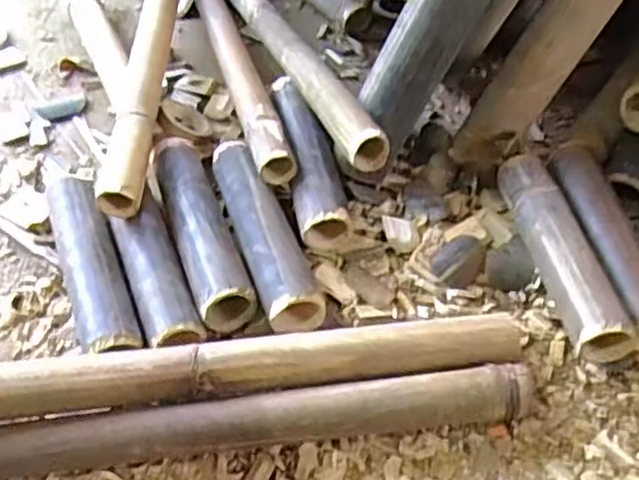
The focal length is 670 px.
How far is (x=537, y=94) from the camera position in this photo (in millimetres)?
801

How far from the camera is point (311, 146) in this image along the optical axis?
2.546ft

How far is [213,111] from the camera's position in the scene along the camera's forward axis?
0.896 meters

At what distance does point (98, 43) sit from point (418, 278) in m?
0.568

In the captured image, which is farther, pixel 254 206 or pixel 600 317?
pixel 254 206

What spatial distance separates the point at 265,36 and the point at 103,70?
0.754ft

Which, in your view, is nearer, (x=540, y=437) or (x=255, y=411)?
(x=255, y=411)

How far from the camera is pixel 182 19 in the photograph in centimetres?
105.5

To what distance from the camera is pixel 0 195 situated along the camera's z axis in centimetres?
80.7

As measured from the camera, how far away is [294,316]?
0.676m

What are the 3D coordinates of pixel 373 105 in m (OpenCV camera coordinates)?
(0.062, -0.154, 0.767)

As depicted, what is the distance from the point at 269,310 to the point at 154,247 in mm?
148

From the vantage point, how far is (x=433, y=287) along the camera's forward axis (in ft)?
2.392

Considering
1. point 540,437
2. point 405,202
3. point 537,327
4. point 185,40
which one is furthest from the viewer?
point 185,40

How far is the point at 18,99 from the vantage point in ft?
3.054

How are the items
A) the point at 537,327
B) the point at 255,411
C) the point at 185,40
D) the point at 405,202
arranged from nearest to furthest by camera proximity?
the point at 255,411
the point at 537,327
the point at 405,202
the point at 185,40

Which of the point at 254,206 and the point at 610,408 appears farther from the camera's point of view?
the point at 254,206

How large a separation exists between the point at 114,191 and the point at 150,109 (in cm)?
15.1

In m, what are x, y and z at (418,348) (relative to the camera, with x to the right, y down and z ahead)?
(0.093, 0.101, 0.623)

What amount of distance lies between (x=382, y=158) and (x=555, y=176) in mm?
213

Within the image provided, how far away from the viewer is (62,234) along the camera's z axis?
2.355ft

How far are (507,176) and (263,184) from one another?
0.938 ft

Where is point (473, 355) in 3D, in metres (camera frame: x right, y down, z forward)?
(0.148, 0.111, 0.644)
